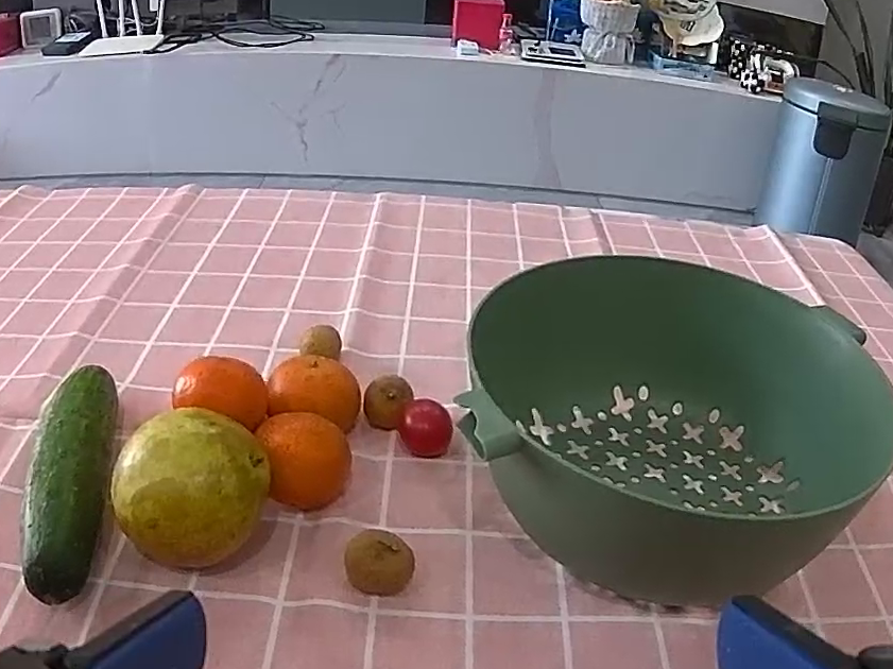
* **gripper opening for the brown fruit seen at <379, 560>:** 1.1 in
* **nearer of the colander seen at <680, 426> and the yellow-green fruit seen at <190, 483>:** The yellow-green fruit
